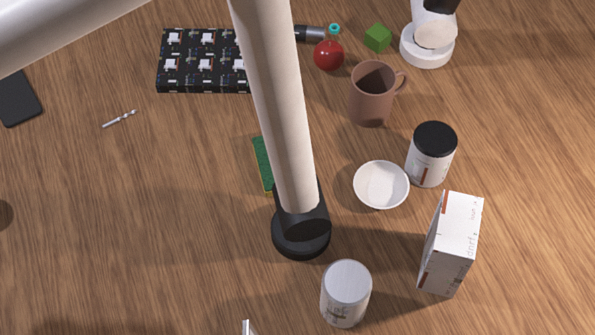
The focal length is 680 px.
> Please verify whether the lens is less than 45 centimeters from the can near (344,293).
no
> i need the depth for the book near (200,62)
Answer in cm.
131.3 centimeters
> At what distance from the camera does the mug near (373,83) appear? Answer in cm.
127.6 centimeters
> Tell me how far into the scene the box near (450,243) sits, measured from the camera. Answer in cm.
97.5 centimeters
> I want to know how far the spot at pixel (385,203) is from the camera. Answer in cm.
118.3 centimeters
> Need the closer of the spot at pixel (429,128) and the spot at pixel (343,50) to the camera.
the spot at pixel (429,128)
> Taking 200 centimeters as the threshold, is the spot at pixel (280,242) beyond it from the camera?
no
